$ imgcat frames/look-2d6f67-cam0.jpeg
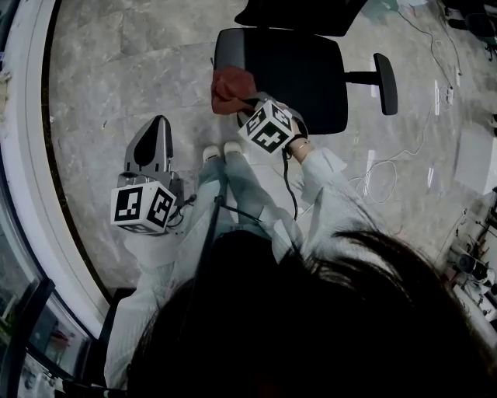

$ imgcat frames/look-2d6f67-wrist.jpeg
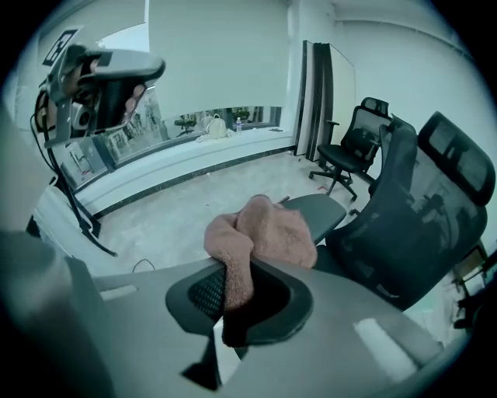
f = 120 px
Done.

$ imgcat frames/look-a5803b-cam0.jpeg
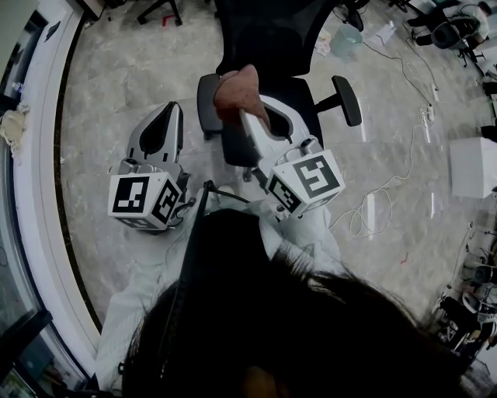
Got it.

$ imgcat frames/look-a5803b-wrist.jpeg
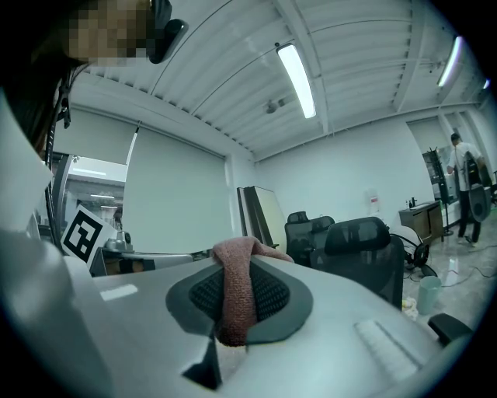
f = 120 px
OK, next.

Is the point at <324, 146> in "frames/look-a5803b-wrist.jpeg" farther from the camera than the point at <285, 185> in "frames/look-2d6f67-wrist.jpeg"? yes
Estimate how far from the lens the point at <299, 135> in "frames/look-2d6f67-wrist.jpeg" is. 1.72 m
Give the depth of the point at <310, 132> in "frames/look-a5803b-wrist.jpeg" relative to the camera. 2.41 m
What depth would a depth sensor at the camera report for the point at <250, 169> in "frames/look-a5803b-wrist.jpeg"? 3.18 m
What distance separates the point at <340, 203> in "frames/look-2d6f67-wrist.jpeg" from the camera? 1.17 m
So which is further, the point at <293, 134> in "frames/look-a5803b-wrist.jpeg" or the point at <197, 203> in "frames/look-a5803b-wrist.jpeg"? the point at <293, 134> in "frames/look-a5803b-wrist.jpeg"
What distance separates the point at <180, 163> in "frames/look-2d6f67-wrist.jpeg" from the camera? 1.29 m
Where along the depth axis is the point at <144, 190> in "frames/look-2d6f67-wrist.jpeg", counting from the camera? 1.22 m
